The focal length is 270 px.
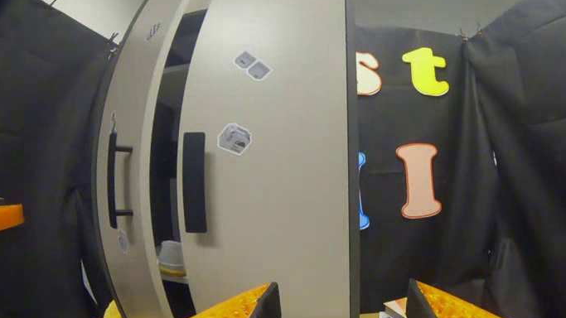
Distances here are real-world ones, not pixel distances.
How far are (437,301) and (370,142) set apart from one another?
2.934ft

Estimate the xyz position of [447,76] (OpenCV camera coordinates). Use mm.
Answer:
(672, -418, 915)

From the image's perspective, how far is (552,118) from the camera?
1.496 ft

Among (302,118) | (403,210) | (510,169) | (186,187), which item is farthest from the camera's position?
(403,210)

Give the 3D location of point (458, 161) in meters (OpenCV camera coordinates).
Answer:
(0.669, 0.003, 0.856)

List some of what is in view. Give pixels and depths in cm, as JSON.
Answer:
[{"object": "pale shoe", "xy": [171, 257], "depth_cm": 44.0}]

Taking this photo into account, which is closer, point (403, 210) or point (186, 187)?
point (186, 187)

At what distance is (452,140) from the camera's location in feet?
2.88

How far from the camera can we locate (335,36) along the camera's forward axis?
1.267 ft

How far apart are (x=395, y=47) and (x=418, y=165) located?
23.47 inches

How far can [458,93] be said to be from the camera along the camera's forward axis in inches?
35.19

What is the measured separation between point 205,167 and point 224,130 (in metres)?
0.06

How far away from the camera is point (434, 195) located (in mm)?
865

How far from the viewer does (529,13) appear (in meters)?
0.47

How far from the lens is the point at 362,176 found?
924 millimetres

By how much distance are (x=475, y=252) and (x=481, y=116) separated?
625mm

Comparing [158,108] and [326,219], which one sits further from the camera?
[158,108]

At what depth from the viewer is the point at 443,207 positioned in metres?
0.85
